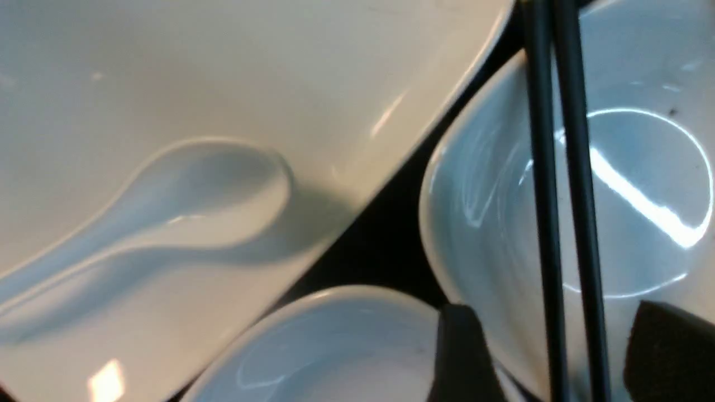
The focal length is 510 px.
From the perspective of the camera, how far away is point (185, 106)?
190 millimetres

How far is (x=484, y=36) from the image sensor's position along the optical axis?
0.163 metres

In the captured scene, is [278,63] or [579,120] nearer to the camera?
[579,120]

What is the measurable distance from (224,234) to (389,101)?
0.243 feet

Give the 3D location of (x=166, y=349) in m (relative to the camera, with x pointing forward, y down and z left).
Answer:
(0.189, 0.052, 0.075)

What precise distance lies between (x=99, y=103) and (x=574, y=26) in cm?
16.7

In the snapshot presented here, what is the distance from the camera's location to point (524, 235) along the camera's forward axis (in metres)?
0.178

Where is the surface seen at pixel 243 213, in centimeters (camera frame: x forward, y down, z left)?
(17.8, 0.1, 4.4)

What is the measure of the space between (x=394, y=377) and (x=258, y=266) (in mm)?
73

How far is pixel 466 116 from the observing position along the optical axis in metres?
0.157

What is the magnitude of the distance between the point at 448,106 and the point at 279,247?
0.246 ft

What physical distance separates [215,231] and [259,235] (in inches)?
0.64

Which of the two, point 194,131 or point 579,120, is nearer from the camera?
point 579,120

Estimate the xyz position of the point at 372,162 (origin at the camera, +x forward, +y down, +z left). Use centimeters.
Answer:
(18.0, -1.7, -0.2)

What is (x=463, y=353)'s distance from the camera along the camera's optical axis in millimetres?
89

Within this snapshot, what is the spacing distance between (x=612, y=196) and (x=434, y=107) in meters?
0.074

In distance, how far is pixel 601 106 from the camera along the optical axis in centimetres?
17.6

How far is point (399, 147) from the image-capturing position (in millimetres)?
176

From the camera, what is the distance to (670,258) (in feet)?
0.610

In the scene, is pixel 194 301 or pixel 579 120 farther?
pixel 194 301

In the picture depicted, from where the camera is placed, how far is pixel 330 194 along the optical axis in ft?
0.600
